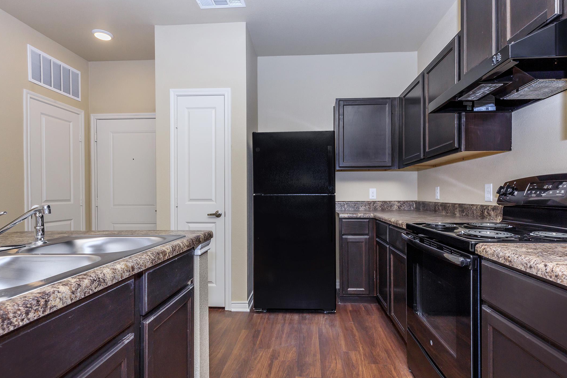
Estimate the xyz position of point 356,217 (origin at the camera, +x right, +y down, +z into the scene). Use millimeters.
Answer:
(721, 284, 3047)

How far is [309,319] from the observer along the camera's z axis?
2787 mm

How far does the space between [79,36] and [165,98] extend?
1.20 m

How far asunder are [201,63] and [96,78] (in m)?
1.75

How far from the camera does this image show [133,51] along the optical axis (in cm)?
366

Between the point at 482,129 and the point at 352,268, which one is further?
the point at 352,268

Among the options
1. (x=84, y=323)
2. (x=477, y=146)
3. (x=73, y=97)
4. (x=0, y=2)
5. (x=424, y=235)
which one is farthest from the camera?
(x=73, y=97)

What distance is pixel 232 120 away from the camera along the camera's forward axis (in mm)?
3039

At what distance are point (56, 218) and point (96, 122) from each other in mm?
1248

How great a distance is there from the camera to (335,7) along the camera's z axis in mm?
2749

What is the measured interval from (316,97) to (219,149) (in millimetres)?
1417

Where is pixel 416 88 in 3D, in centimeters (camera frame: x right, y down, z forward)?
(117, -88, 274)

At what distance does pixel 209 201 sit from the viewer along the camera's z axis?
121 inches

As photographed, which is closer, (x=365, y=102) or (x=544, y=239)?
(x=544, y=239)

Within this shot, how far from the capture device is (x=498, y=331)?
40.7 inches

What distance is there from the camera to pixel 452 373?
132 cm

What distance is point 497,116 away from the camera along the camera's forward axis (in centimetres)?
204

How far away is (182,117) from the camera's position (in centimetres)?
309

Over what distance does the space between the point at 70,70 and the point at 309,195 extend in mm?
3133

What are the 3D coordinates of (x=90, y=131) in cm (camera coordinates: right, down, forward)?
(-238, -70, 390)

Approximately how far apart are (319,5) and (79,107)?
3.00 metres

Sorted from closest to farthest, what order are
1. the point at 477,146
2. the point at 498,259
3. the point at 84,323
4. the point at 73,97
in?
1. the point at 84,323
2. the point at 498,259
3. the point at 477,146
4. the point at 73,97

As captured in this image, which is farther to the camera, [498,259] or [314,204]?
[314,204]
